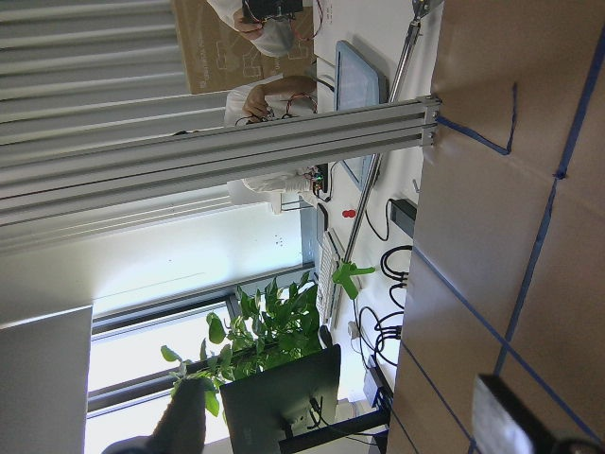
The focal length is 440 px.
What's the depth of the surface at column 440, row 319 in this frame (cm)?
73.8 centimeters

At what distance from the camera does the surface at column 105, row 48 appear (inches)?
118.7 inches

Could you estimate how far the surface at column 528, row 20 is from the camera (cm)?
44.4 centimeters

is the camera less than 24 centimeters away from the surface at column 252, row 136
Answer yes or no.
no

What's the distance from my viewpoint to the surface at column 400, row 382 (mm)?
959 millimeters

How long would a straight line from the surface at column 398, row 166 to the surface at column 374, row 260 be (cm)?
30.2 centimeters

